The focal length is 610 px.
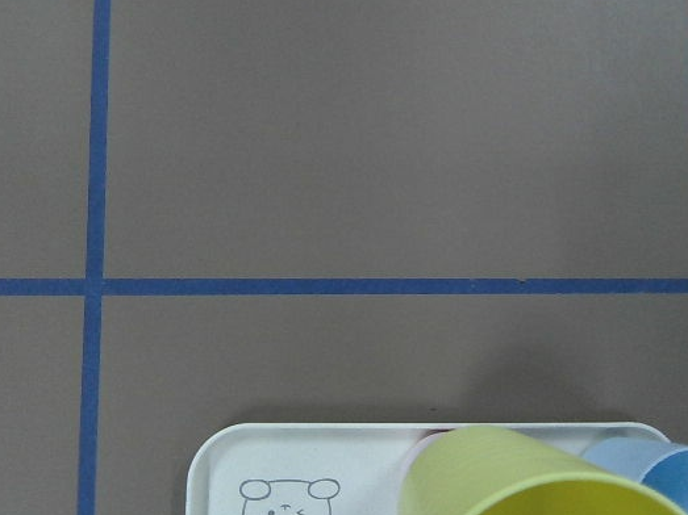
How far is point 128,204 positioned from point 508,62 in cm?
26.3

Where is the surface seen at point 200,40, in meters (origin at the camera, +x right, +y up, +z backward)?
(-0.091, 0.138, -0.394)

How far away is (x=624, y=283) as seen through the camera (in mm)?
401

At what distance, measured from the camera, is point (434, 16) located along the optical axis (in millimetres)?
408

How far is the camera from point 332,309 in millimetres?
385

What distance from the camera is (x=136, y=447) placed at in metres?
0.367

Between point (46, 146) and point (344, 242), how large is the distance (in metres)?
0.190

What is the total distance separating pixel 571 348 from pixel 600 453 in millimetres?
67

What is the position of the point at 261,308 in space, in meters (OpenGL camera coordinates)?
(-0.051, -0.032, -0.381)

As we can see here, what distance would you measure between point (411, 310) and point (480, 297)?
0.153ft

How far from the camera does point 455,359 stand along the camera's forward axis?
1.272ft

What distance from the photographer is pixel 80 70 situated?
38.6cm

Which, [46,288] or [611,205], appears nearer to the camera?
[46,288]

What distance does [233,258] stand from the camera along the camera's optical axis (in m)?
0.383

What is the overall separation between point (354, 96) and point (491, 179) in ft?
0.342

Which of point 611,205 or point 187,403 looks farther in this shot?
point 611,205

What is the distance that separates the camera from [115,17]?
39.1cm

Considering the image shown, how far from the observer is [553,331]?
394mm

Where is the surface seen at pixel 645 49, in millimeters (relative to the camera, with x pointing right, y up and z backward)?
(208, 144, -418)

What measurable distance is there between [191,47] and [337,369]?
0.732 feet

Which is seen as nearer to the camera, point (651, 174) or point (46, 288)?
point (46, 288)
